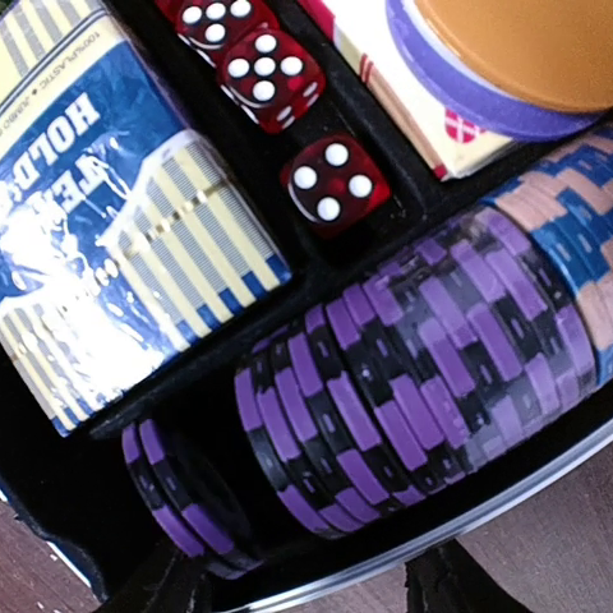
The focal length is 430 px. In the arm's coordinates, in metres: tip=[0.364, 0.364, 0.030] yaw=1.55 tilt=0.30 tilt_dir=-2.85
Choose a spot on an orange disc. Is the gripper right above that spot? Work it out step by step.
Orange disc: pixel (571, 56)
Spot straight below the gripper: (308, 535)
Error right in the image ≈ 0.044 m
Error up in the image ≈ 0.096 m
Image right, in the arm's axes = (cos(yaw), sin(yaw)) = (cos(1.55), sin(1.55)) = (0.021, 1.000)
Image up, in the arm's axes = (-sin(yaw), cos(yaw)) = (-1.000, 0.021)
Move = error right × image right + error up × image up = 0.044 × (0.021, 1.000) + 0.096 × (-1.000, 0.021) = (-0.095, 0.046) m
Target = tip + move = (0.364, 0.364) + (-0.095, 0.046) = (0.269, 0.410) m
Distance to move = √((-0.095)² + 0.046²) = 0.106 m
Lined up (within 0.02 m)? 0.106 ≥ 0.02, so no
